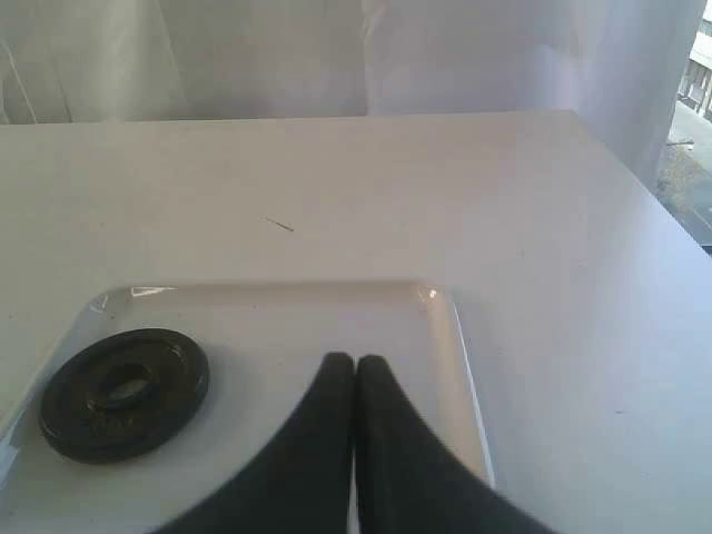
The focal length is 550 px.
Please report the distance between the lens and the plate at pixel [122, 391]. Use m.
0.325 metres
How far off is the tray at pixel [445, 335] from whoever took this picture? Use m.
0.353 metres
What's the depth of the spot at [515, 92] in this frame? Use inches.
26.8 inches
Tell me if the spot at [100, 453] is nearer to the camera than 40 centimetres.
Yes
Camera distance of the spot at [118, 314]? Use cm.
39.5 centimetres
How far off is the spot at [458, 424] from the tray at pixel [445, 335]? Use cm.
6.9 centimetres
